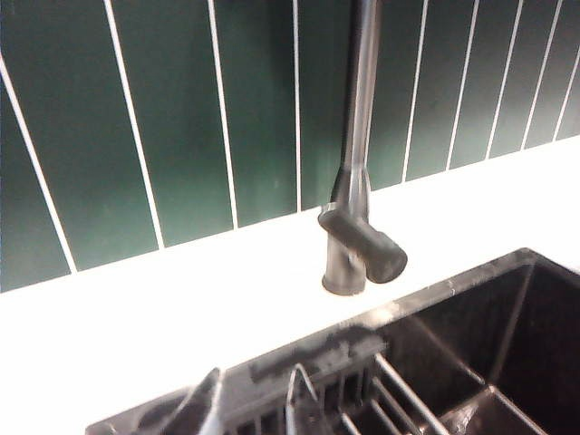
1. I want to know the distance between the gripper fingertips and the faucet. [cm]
24.7
